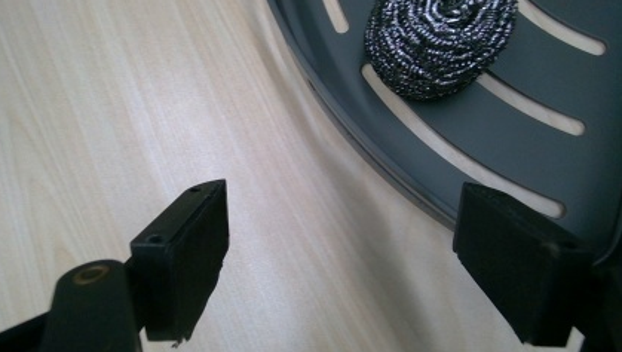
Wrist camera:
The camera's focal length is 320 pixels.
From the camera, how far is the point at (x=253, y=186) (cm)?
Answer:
17.0 cm
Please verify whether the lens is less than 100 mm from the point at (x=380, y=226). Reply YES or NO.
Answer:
NO
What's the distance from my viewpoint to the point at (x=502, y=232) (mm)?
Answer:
73 mm
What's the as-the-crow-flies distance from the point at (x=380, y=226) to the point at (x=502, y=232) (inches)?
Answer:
3.5 in
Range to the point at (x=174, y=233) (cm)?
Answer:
6.8 cm
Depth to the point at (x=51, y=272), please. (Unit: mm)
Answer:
179 mm
